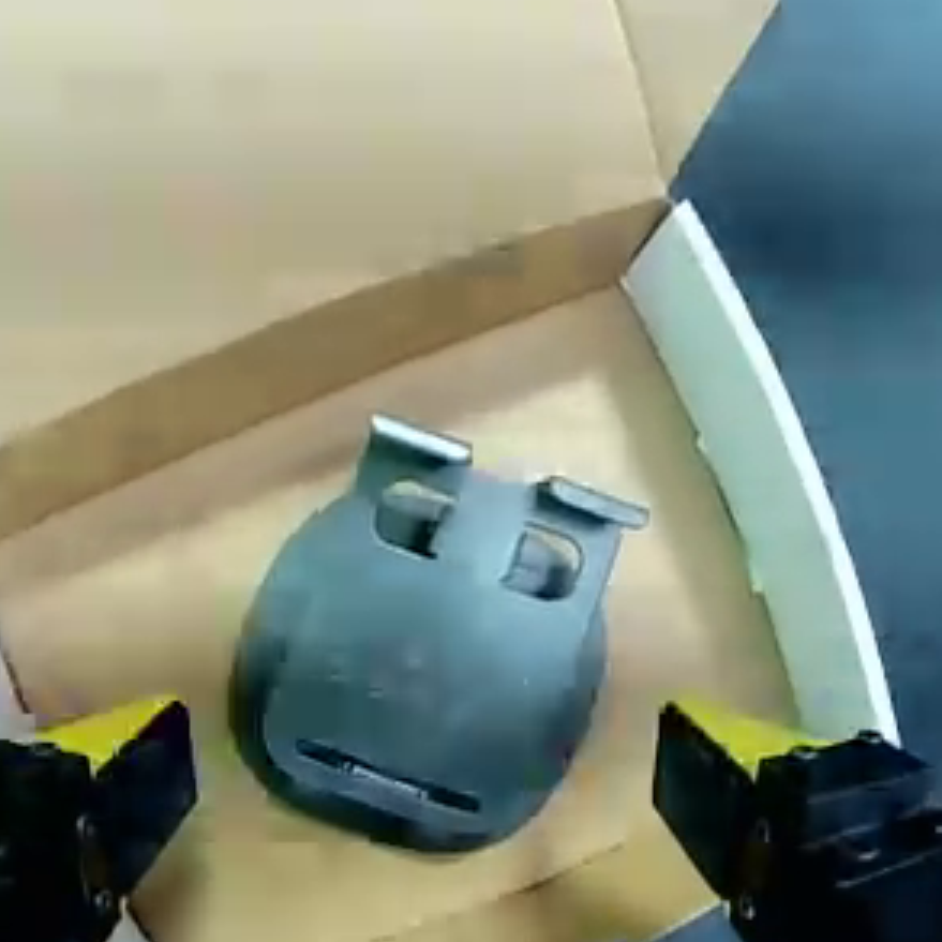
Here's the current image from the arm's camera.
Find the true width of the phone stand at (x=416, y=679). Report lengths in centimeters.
roughly 7.7 centimeters

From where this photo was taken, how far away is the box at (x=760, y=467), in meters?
Roughly 0.134 meters.

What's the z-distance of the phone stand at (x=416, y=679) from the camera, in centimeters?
The camera is 13.2 centimeters from the phone stand at (x=416, y=679).

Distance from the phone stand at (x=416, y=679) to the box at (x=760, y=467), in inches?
About 3.4 inches.

